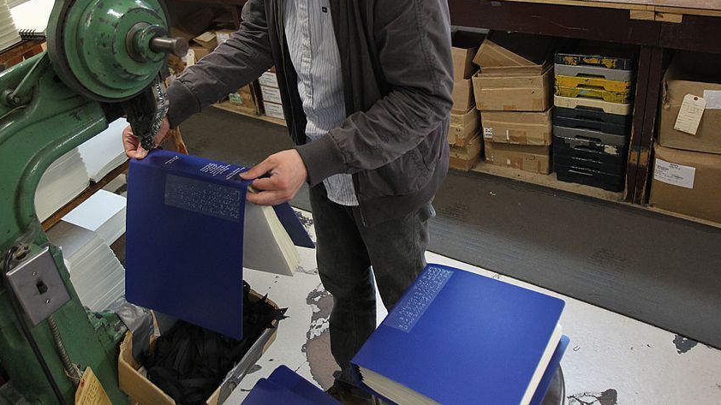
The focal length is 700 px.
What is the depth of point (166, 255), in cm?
126.1
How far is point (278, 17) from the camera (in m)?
1.383
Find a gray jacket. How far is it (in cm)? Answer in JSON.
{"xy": [369, 51], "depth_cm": 127.2}
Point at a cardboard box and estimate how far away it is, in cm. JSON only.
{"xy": [720, 103], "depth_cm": 207.3}
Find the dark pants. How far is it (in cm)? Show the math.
Pixel: (356, 265)
Opposite edges: (344, 380), (371, 224)
Span in the image = sqrt((371 - 344)^2 + (380 - 224)^2) = 158 px
Physical span ≈ 35.5 cm
Distance = focal length * physical span / span in the image = 700 * 35.5 / 158 = 157.3 cm
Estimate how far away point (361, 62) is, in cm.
128.2
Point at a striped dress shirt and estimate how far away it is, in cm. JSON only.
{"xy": [316, 44], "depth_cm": 133.4}
